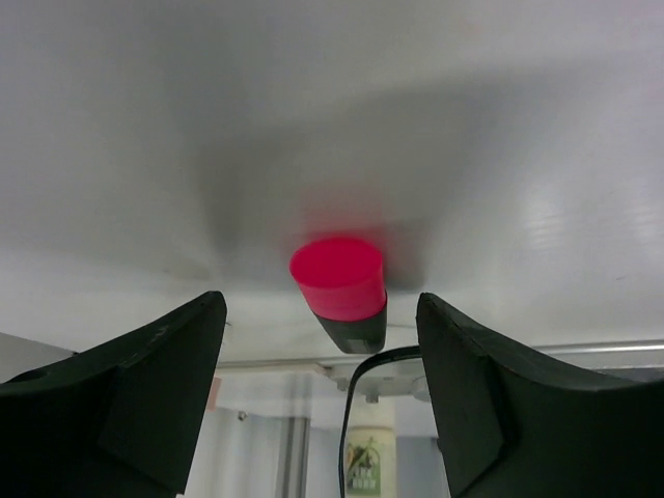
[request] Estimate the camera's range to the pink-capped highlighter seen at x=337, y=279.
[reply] The depth is 11.4 cm.
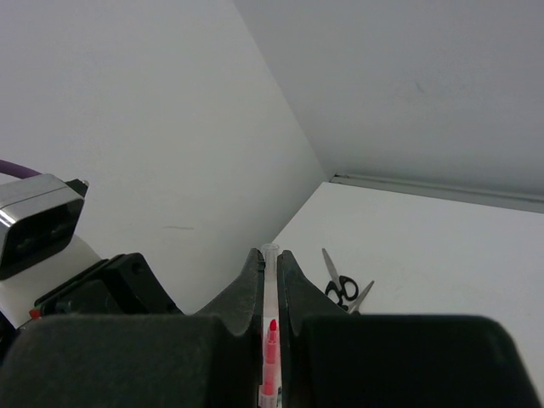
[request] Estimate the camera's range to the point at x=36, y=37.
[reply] The depth is 55.8 cm.
